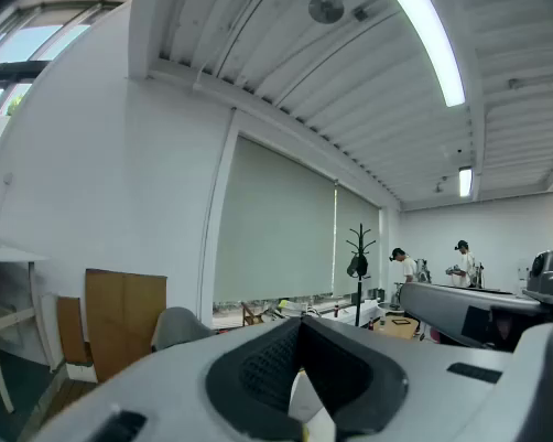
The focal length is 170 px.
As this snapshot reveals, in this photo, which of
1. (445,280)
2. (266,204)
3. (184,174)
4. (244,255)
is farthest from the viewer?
(445,280)

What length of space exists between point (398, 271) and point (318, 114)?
13.018ft

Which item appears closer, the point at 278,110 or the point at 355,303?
the point at 278,110

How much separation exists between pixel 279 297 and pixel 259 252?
1.907ft

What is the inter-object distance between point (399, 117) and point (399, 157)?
2.887 ft

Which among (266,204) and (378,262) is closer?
(266,204)

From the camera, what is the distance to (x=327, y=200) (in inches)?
98.18

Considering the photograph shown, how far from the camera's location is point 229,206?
5.453 ft

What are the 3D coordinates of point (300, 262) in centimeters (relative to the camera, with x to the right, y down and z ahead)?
(29.5, 53.0, 204.3)

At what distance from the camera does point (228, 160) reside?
60.12 inches

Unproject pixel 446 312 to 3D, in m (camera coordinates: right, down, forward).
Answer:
(0.107, 0.056, 0.064)

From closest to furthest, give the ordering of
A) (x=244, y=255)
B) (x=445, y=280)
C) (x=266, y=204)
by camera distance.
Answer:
1. (x=244, y=255)
2. (x=266, y=204)
3. (x=445, y=280)

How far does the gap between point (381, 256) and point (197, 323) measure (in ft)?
12.28

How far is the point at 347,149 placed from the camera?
2.35m

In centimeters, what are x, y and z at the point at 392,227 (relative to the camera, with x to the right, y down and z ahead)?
(283.2, 11.1, 350.3)

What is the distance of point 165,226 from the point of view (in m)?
1.19

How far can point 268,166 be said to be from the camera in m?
1.97

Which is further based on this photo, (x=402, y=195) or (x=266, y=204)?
(x=402, y=195)

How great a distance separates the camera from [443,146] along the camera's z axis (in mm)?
1650

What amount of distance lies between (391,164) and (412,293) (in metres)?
3.18

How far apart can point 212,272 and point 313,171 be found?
6.291 feet

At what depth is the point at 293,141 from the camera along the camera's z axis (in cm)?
204.2

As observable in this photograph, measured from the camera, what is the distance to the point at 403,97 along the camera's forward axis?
4.163ft
